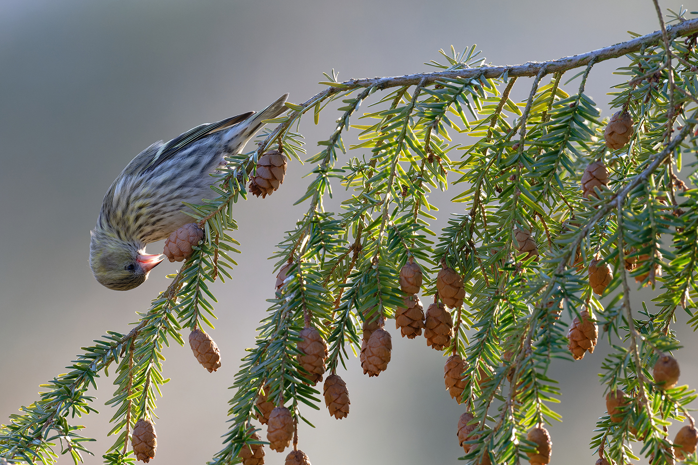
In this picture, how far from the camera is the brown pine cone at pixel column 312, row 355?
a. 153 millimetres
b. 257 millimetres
b
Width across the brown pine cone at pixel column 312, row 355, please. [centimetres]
1.2 centimetres
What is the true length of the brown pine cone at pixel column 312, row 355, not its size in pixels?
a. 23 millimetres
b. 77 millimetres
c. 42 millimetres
a
